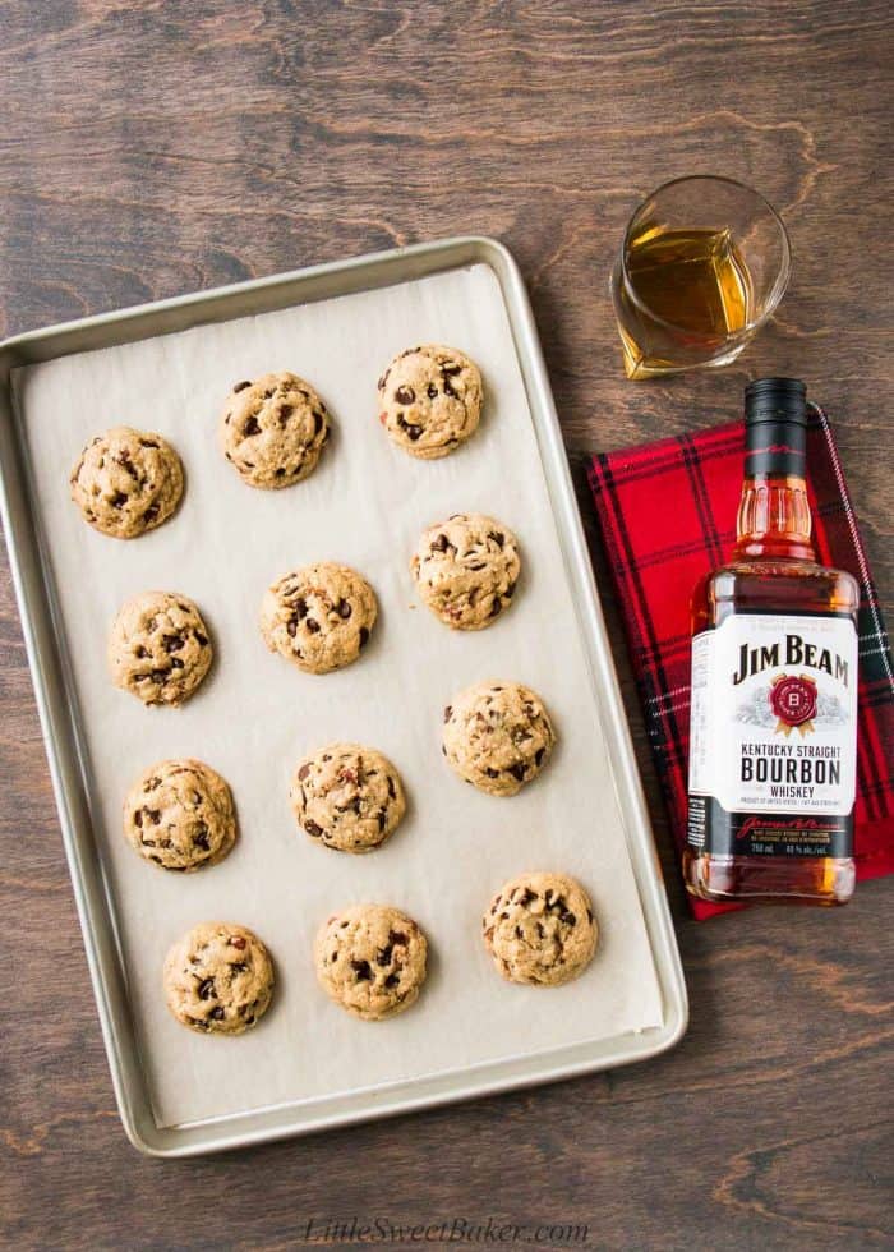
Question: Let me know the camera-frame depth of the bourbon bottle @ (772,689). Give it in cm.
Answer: 70.5 cm

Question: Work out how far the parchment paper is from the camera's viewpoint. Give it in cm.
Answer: 77.5 cm

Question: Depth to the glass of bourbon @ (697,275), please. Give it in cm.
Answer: 76.3 cm

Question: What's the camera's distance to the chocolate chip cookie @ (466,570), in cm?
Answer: 75.8 cm

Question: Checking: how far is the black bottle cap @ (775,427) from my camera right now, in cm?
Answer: 69.5 cm

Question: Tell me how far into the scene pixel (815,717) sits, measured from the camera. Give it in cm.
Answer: 70.5 cm

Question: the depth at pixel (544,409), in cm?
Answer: 76.7 cm

